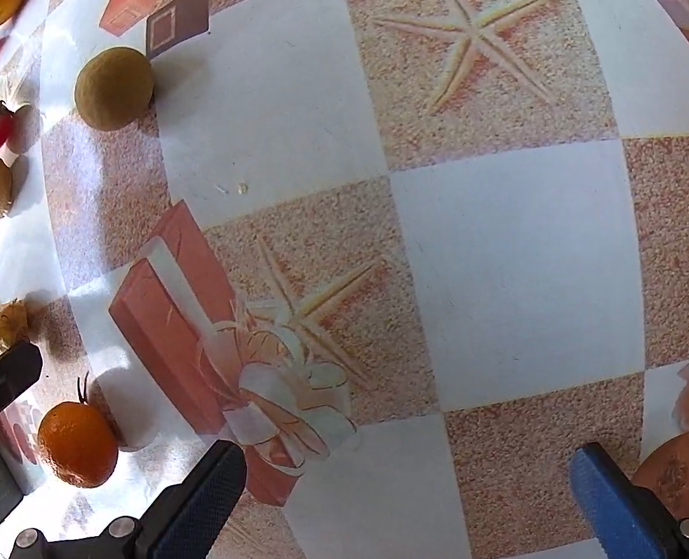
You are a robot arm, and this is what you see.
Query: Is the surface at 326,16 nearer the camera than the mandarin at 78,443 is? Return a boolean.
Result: True
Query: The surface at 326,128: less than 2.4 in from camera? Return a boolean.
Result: False
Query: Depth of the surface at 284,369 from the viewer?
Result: The image puts the surface at 284,369 at a depth of 5 in.
